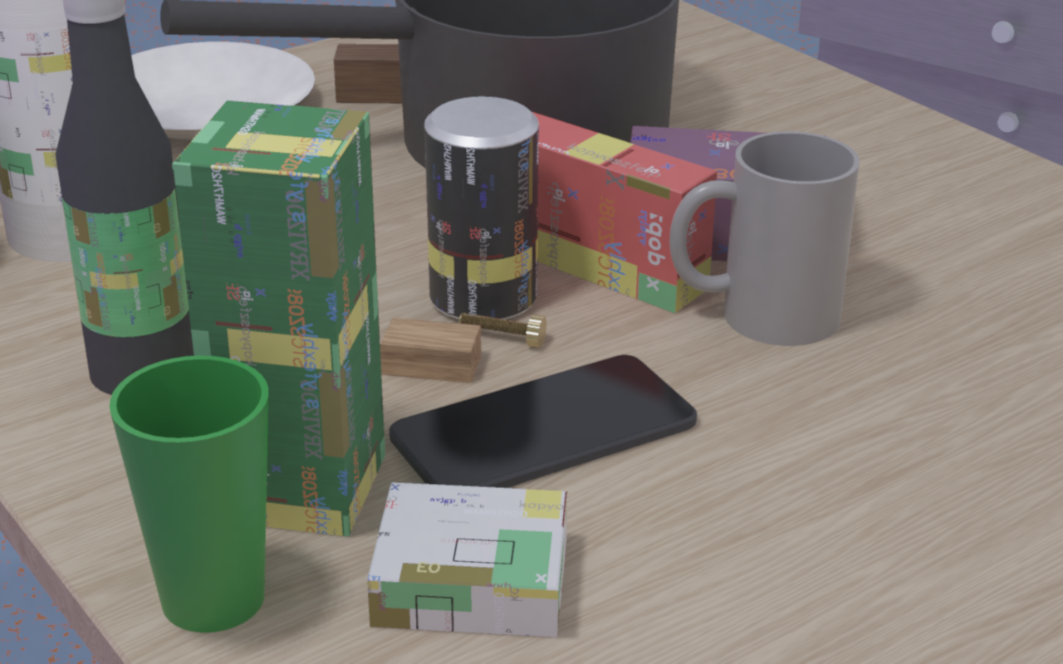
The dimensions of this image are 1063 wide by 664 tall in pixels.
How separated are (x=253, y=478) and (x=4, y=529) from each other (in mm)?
205

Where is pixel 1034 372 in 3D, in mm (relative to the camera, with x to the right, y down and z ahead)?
(289, 23, 964)

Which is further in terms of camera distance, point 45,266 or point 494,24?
point 494,24

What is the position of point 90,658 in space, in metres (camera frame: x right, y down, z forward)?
(-0.445, 0.330, 1.695)

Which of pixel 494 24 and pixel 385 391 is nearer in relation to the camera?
pixel 385 391

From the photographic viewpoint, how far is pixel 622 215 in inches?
39.77

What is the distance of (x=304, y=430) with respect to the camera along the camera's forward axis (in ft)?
2.623

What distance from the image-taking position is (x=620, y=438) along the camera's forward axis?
890 mm

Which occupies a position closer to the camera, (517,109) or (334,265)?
(334,265)

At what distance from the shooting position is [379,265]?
3.502 ft

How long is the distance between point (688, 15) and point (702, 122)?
226 mm

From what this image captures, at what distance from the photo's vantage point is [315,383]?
0.784 metres

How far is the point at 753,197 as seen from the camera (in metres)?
0.950

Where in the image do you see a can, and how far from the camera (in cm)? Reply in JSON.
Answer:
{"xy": [482, 207], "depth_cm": 96.1}

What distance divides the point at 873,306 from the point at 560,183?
0.674ft

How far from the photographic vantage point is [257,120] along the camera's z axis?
0.776 meters

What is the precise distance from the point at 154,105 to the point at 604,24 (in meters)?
0.346

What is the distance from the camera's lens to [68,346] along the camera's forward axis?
0.981 metres
